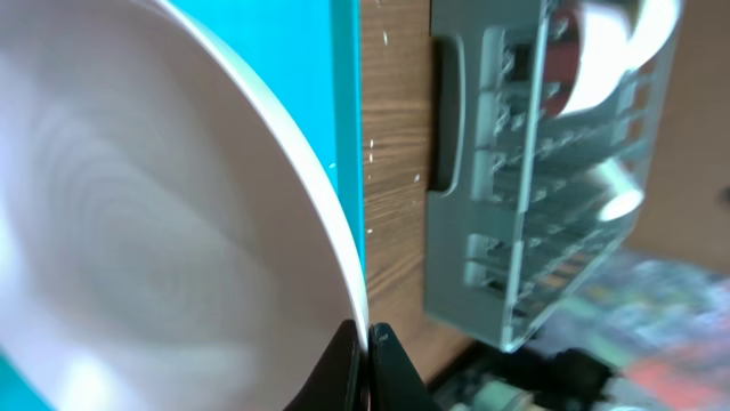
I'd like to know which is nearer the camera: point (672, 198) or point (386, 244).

point (386, 244)

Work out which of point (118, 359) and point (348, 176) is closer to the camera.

point (118, 359)

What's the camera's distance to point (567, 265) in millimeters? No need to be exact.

523 millimetres

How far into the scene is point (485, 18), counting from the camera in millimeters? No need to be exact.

314 millimetres

